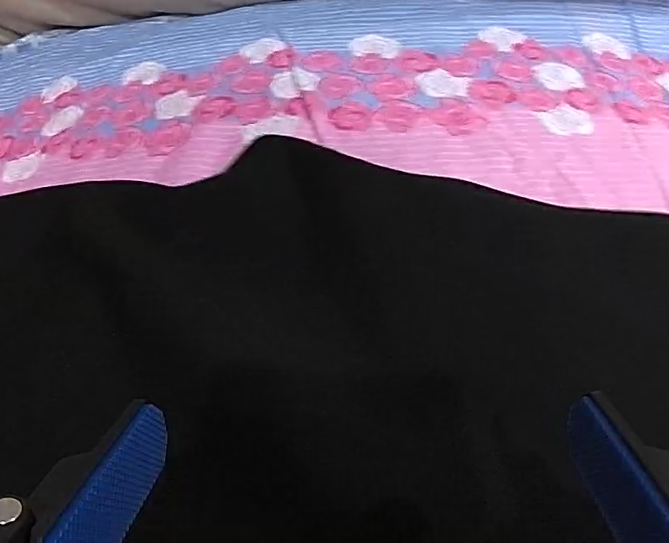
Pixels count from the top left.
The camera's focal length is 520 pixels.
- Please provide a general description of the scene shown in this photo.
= A large piece of plain black cloth covers most of the view, with its uneven upper edge lying against a striped fabric in blue and pink. The striped fabric bears a band of pink and white decorations. Two blue-padded gripper fingers are visible in the lower corners.
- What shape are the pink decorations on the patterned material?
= They are roughly round or oval.
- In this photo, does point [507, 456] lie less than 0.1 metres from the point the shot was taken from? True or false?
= False.
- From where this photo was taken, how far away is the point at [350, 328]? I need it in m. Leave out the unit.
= 0.211
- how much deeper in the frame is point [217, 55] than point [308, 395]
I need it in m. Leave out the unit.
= 0.193
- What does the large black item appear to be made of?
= It appears to be made of fabric.
